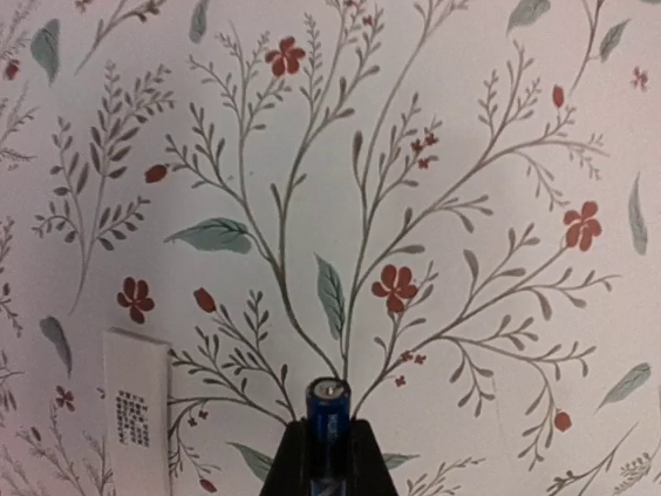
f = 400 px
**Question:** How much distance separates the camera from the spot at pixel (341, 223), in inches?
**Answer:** 5.2 inches

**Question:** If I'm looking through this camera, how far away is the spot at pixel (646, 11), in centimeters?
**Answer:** 11.5 centimeters

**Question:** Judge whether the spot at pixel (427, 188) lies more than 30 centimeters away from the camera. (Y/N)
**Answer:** N

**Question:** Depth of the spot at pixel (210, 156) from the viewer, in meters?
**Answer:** 0.133 meters

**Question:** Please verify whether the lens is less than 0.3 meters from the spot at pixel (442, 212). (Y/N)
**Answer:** Y

